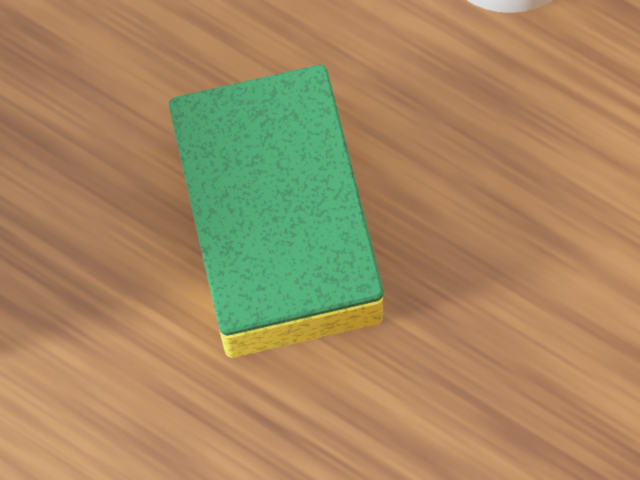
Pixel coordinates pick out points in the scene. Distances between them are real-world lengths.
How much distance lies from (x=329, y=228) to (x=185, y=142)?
0.062 metres

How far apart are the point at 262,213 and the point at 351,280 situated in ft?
0.132

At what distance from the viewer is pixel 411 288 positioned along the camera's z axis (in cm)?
77.0

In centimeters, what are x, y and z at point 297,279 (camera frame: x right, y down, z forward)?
(-0.8, 1.4, 73.3)

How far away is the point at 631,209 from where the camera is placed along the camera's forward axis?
2.552 feet

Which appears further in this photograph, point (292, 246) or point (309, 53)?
point (309, 53)

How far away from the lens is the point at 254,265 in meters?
0.735

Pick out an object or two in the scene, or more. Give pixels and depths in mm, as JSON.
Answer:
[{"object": "sponge", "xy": [277, 211], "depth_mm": 741}]

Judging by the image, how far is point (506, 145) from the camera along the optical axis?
0.787 m

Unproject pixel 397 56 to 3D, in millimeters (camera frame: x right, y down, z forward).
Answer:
(30, -70, 799)

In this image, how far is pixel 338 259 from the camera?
73.5cm

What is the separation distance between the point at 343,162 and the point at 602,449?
13.9 centimetres

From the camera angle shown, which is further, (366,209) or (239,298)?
(366,209)

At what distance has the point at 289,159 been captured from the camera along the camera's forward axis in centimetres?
74.7

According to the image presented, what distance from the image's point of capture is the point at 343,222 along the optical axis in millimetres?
739

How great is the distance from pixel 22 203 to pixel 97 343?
0.062 m

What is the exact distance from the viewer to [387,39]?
2.628 feet
